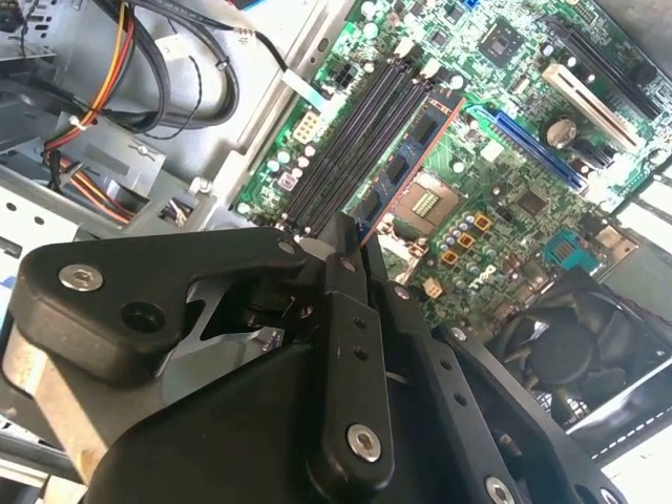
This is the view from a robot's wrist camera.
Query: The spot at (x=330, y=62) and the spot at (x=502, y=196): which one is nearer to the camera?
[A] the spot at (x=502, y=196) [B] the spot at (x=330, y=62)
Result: B
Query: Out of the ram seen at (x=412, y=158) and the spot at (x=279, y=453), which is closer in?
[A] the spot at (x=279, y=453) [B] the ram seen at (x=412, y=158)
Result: A
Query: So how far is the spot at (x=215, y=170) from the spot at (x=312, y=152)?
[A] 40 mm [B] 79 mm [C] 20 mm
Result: B
